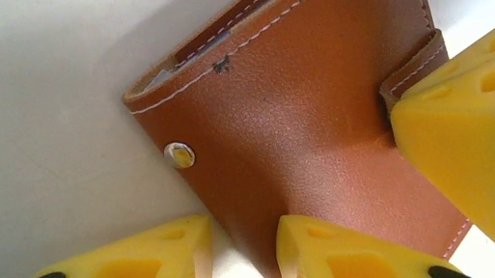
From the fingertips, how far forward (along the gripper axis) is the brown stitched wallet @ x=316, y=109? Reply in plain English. About 9 millimetres.
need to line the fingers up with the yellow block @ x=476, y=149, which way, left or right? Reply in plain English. right
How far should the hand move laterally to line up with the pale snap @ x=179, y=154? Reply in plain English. Something like 14 millimetres to the left.
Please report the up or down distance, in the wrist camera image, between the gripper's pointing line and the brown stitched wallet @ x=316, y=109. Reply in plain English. 29 millimetres up in the wrist view.
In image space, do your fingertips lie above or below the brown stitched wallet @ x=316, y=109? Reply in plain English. In the frame, the fingertips are below the brown stitched wallet @ x=316, y=109.
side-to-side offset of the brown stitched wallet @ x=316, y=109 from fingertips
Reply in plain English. Close to 16 millimetres to the right.
